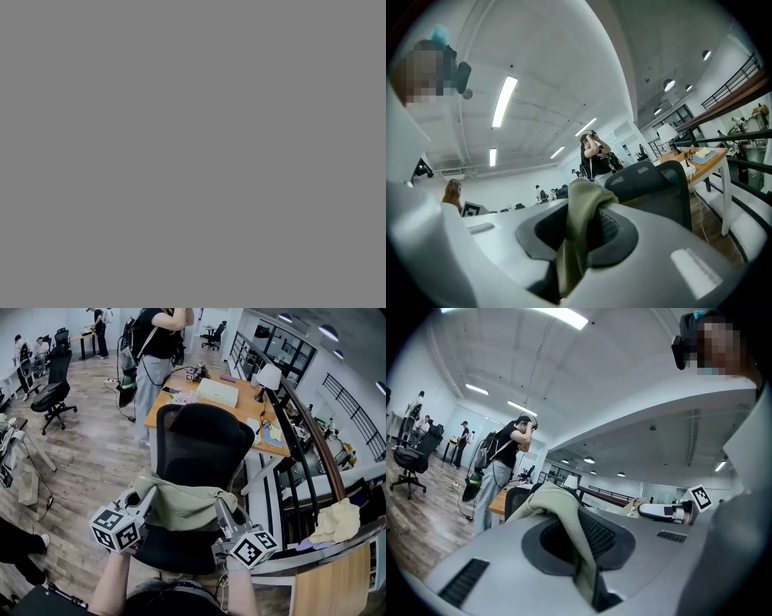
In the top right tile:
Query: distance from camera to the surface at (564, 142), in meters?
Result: 5.488 meters or so.
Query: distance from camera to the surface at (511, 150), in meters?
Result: 4.054 meters or so.
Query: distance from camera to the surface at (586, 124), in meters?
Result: 3.632 meters or so.
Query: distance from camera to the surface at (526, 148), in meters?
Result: 4.593 meters or so.
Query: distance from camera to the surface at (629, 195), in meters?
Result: 0.408 meters or so.
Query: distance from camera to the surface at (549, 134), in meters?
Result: 4.598 meters or so.
